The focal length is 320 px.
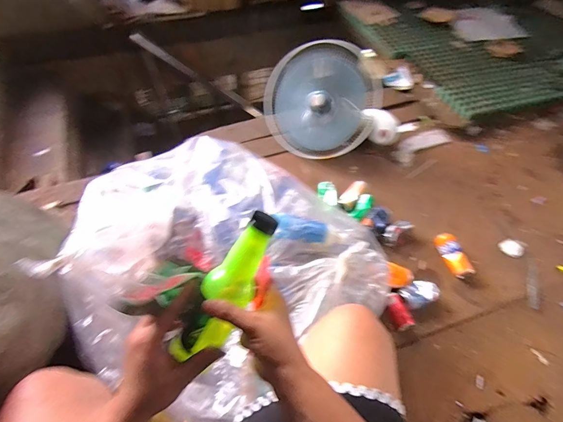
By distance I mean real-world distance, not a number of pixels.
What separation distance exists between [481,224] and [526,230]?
159 millimetres

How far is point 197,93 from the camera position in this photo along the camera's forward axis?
2.393 m

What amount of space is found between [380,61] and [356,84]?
489 mm

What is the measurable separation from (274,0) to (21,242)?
2.041 m

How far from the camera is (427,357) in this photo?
3.056ft

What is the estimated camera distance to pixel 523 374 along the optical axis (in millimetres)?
927

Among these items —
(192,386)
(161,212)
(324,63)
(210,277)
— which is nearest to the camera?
(210,277)

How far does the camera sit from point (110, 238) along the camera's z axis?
0.734 meters

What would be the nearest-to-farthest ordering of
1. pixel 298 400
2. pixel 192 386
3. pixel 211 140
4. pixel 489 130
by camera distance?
pixel 298 400
pixel 192 386
pixel 211 140
pixel 489 130

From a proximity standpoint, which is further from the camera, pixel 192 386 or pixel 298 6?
pixel 298 6

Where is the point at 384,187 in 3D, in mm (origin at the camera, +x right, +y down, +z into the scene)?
(409, -93, 1271)

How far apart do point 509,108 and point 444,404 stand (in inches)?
47.98

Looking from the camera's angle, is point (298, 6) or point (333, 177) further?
point (298, 6)

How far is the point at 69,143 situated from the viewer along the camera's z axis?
5.389 ft

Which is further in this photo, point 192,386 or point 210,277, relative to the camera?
point 192,386

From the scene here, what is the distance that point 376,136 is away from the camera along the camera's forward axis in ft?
4.266

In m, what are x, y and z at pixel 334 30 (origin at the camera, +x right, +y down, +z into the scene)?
(0.393, -1.357, 2.395)

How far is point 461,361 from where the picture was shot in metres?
0.937

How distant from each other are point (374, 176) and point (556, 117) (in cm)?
96.0

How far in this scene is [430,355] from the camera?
0.932 metres

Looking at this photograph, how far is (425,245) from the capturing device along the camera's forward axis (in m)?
1.136

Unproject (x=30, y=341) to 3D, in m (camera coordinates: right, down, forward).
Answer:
(-0.438, 0.227, 0.548)

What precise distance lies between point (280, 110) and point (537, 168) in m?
1.106
